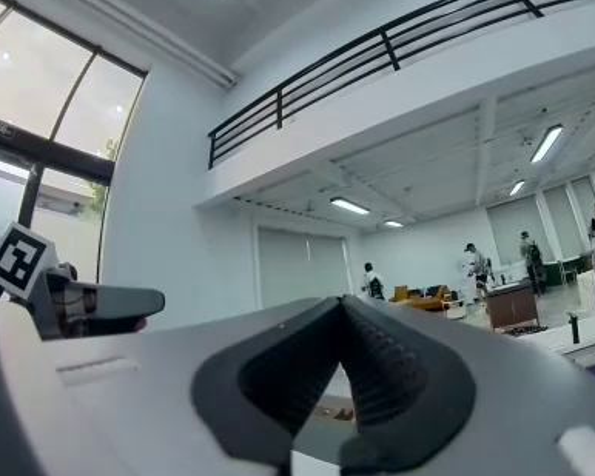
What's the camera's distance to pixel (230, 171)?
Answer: approximately 113.8in
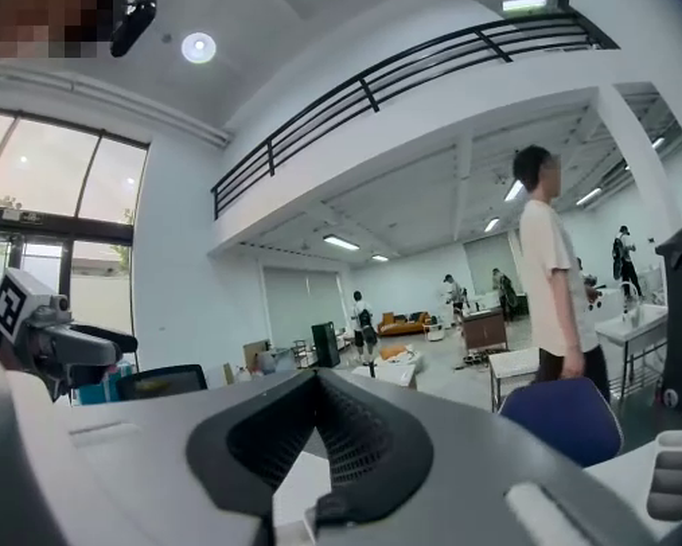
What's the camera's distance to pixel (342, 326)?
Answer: approximately 241.6in
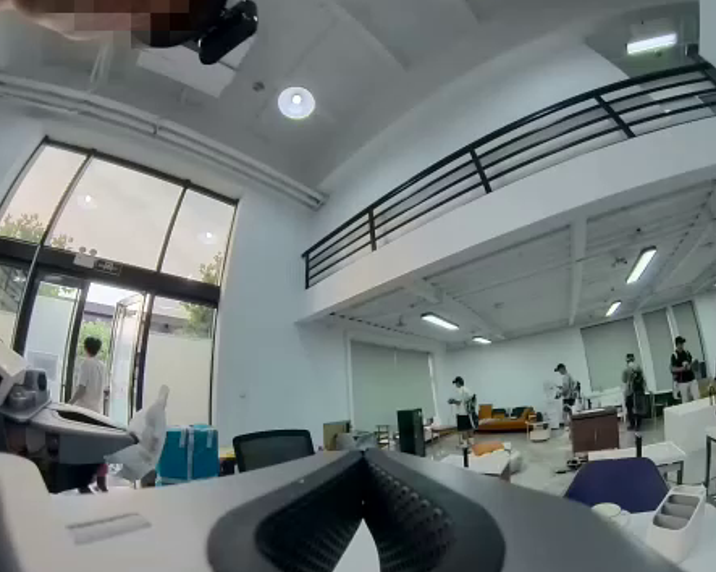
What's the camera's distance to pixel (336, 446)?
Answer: approximately 131.7in
